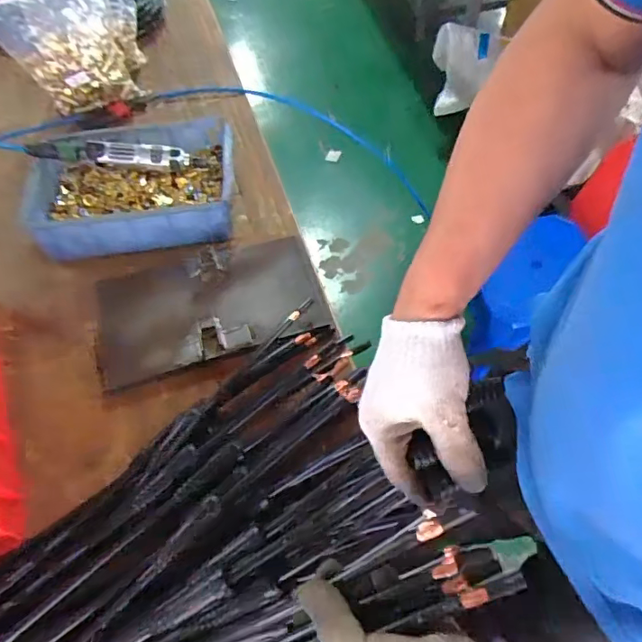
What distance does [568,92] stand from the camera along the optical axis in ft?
1.127

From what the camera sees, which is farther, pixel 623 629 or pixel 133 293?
pixel 133 293

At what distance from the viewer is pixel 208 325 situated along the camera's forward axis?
681mm

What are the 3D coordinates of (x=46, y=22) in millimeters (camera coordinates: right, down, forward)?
(-444, -481, 833)

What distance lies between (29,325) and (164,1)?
83.2cm

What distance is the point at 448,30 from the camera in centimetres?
184.5

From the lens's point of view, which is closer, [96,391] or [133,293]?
[96,391]

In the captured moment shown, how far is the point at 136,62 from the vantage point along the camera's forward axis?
3.536ft

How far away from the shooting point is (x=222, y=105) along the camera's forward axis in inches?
39.89

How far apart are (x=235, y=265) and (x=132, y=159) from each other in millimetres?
240

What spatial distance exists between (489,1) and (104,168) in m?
2.350

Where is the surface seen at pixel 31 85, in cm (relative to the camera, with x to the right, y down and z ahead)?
(-57.0, -46.3, 101.4)

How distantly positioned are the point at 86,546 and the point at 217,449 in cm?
15.4

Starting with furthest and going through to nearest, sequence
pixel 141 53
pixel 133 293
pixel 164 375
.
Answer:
1. pixel 141 53
2. pixel 133 293
3. pixel 164 375

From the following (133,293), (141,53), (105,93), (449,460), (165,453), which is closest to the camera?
(449,460)

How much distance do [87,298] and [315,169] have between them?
4.693 feet

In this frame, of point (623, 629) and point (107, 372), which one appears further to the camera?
point (107, 372)

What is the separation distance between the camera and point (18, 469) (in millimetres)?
590

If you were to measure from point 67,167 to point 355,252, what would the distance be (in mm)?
1105

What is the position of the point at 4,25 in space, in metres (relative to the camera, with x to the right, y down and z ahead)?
(-0.507, -0.473, 0.826)

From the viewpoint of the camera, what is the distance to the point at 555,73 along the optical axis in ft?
1.118

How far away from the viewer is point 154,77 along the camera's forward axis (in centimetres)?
112.0

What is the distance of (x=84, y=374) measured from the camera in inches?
26.60
